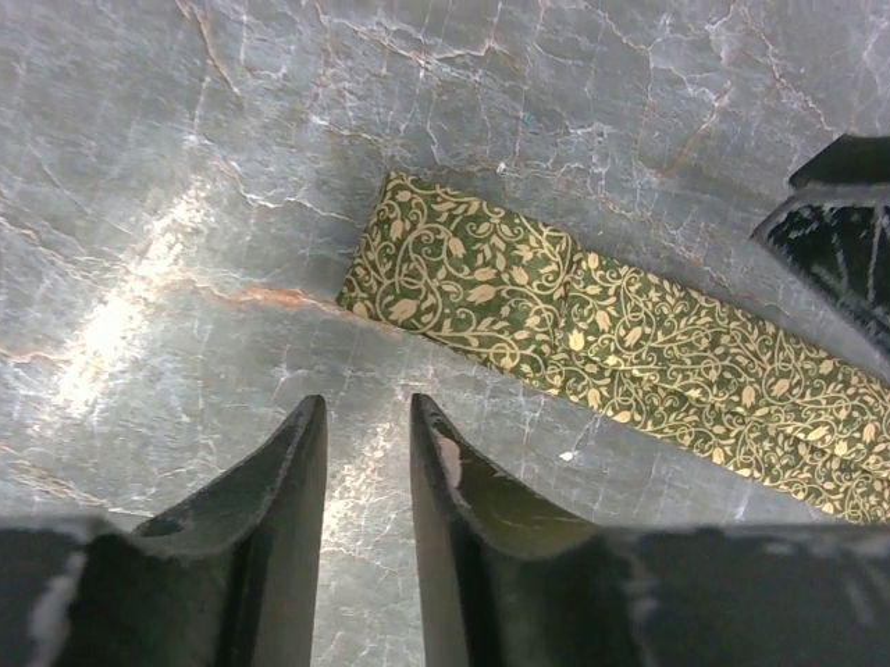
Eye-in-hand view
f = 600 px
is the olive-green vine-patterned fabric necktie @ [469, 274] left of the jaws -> no
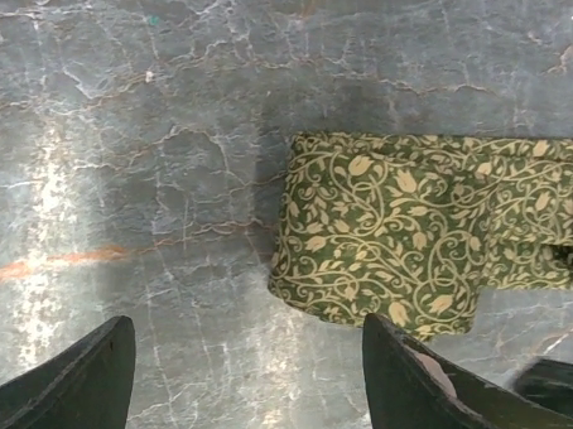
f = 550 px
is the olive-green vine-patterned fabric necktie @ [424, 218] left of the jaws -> no
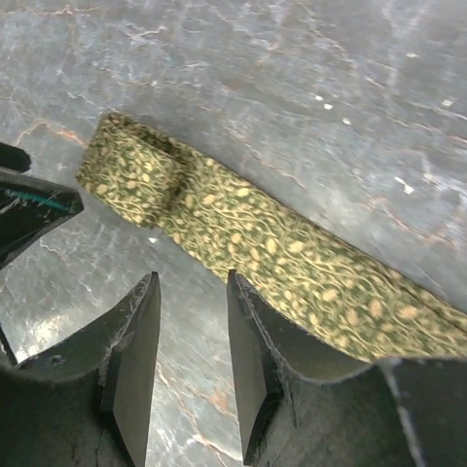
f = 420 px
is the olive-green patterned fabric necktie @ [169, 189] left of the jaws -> yes
